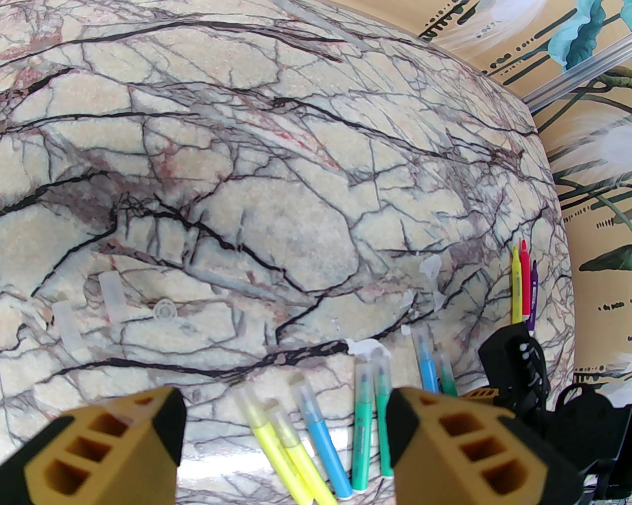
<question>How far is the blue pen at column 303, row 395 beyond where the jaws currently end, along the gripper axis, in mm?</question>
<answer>96 mm.</answer>
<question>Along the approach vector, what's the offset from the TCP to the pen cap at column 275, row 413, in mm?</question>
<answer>81 mm.</answer>
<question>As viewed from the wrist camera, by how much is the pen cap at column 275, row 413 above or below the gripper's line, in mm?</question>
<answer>Down 135 mm.</answer>
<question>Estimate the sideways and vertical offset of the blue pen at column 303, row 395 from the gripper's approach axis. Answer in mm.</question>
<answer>Right 23 mm; down 132 mm.</answer>
